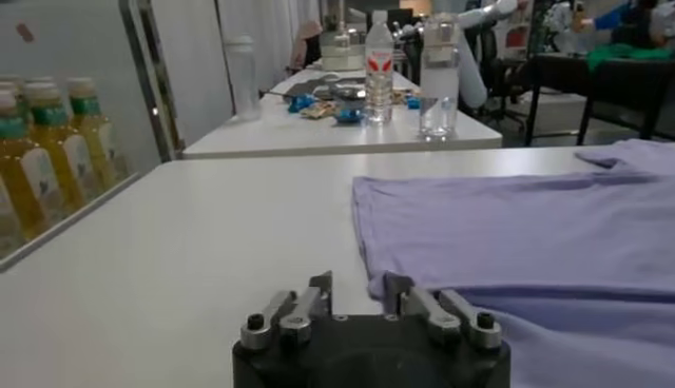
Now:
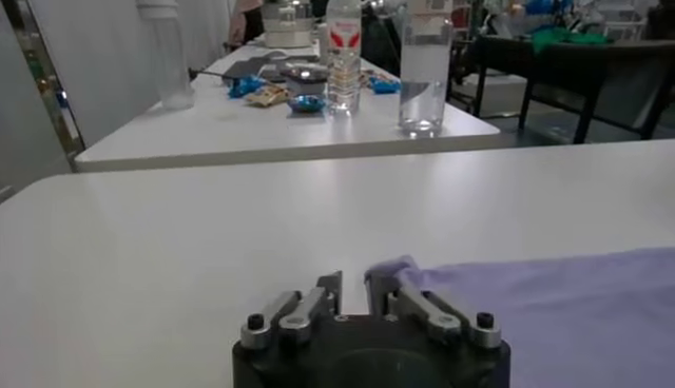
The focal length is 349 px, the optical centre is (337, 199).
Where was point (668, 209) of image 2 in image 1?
[605, 188]
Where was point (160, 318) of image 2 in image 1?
[243, 229]
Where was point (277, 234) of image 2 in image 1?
[314, 195]
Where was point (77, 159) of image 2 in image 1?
[184, 152]
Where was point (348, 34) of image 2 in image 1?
[383, 61]
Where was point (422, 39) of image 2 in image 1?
[436, 64]
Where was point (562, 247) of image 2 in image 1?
[507, 206]
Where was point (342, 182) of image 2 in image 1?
[364, 168]
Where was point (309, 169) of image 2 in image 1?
[342, 160]
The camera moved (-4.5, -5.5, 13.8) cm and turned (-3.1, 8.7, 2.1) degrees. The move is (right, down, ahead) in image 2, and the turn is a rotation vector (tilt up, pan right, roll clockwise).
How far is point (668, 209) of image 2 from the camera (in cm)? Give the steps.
Match in image 1: (605, 188)
Lens distortion: small
Corrected for the turn = (605, 188) rotated by (3.1, -8.7, -2.1) degrees = (529, 163)
Disparity in x = 529 - 668 = -139 px
Pixels from centre = 529 - 337 = 192 px
Depth = (focal length · move right - pixels from centre · move ahead) / disparity = (349 · (-4.5) - 192 · 13.8) / (-139) = (-1570.5 - 2649.6) / (-139) = -4220.1 / (-139) = 30.4 cm
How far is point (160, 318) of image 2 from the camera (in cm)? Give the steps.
Match in image 1: (243, 229)
Lens distortion: small
Corrected for the turn = (243, 229) rotated by (3.1, -8.7, -2.1) degrees = (185, 216)
Disparity in y = 216 - 318 = -102 px
Pixels from centre = 216 - 199 = 17 px
Depth = (focal length · move down - pixels from centre · move ahead) / disparity = (349 · (-5.5) - 17 · 13.8) / (-102) = (-1919.5 - 234.6) / (-102) = -2154.1 / (-102) = 21.1 cm
